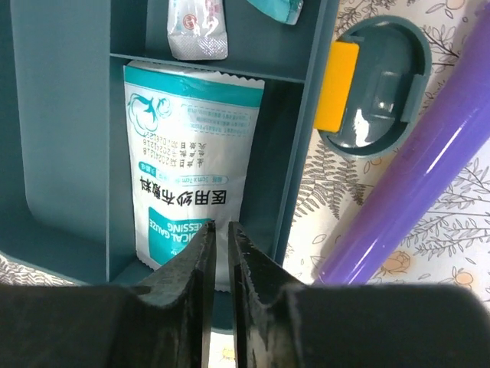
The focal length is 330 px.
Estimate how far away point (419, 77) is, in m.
0.115
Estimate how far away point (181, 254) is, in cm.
10.3
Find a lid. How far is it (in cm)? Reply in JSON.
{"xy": [395, 60], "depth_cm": 11.6}
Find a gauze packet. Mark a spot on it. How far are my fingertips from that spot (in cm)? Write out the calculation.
Where the fingertips would meet: at (221, 228), depth ≈ 14.9 cm
Gauze packet: at (192, 107), depth ≈ 12.5 cm
Ahead = object depth - fingertip depth = 12.5 - 14.9 = -2.4 cm
Right of the fingertips ≈ -1.1 cm
Down from the fingertips ≈ -4.8 cm
Distance = √(ahead² + right² + down²) = √((-2.4)² + (-1.1)² + (-4.8)²) = 5.5 cm
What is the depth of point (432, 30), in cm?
19.3
